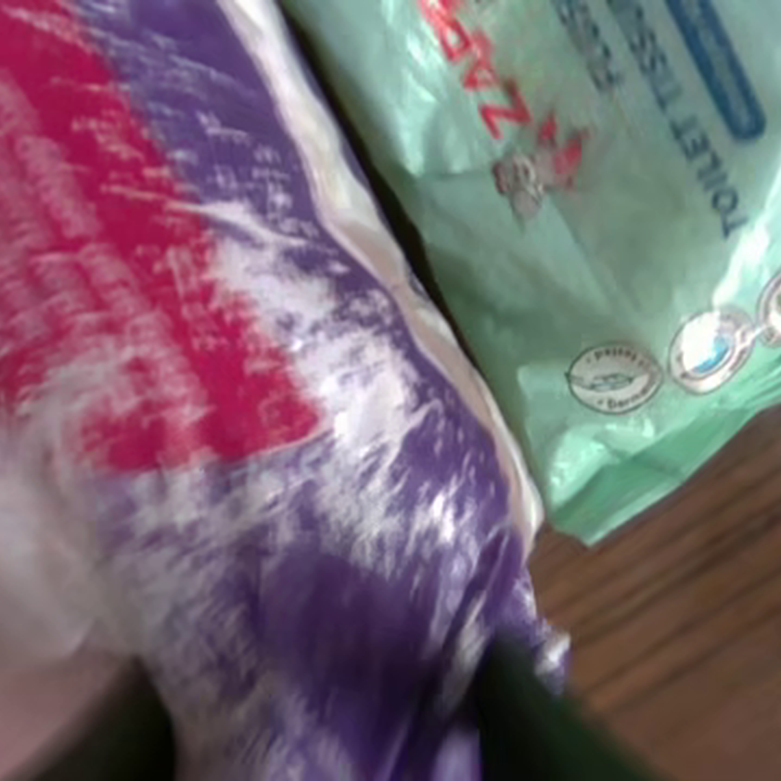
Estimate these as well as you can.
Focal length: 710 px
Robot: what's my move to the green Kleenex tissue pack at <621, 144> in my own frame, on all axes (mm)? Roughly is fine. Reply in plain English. 43 mm right, 59 mm up and 41 mm forward in the hand's frame.
